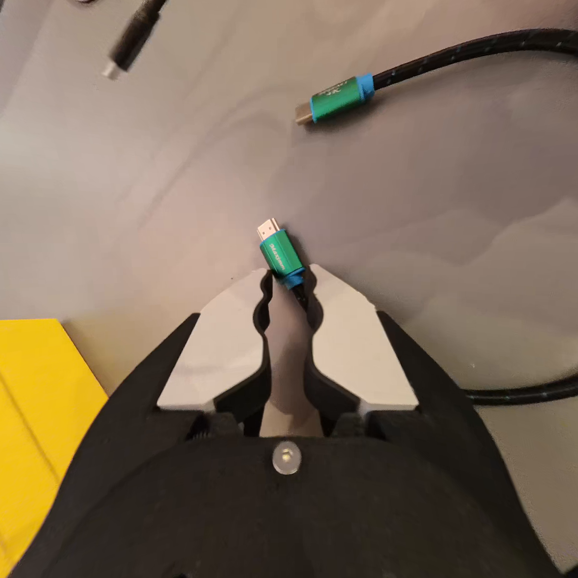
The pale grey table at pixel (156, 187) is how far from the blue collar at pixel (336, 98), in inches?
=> 5.4 inches
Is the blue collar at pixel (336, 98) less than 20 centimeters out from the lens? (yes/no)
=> Yes
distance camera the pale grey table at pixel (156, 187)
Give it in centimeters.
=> 18.3 centimeters
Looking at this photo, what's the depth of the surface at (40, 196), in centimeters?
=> 22.2 centimeters
